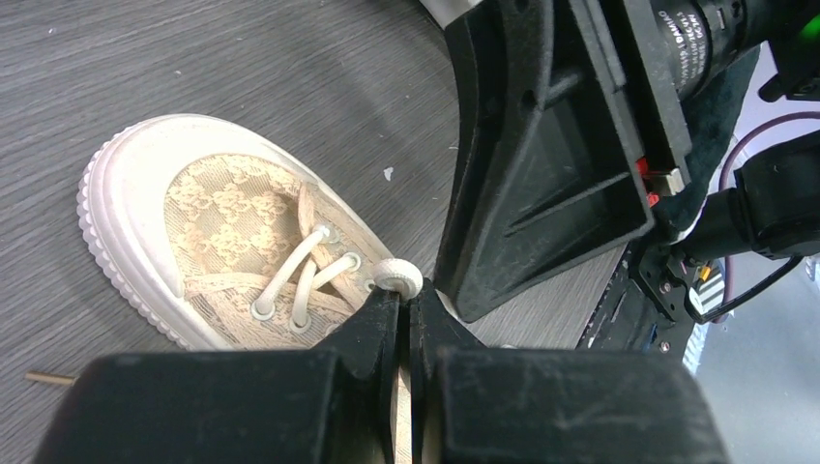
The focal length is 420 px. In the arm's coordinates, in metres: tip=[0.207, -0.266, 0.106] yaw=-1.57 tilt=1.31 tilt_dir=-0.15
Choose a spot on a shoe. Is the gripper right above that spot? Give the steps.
Shoe: pixel (234, 250)
Spot straight below the gripper: (320, 326)
Offset right in the image ≈ -0.052 m
Offset up in the image ≈ 0.022 m
Image right, in the arm's axes = (cos(yaw), sin(yaw)) = (cos(-1.57), sin(-1.57)) = (0.001, -1.000)
Image up, in the arm's axes = (-sin(yaw), cos(yaw)) = (1.000, 0.001)
Move = offset right * image right + offset up * image up = -0.052 * (0.001, -1.000) + 0.022 * (1.000, 0.001) = (0.022, 0.052) m
Goal = tip + move = (0.207, -0.266) + (0.022, 0.052) = (0.229, -0.214) m
Distance to move = sqrt(0.022^2 + 0.052^2) = 0.056 m
Lined up (within 0.02 m)? 0.056 >= 0.02, so no
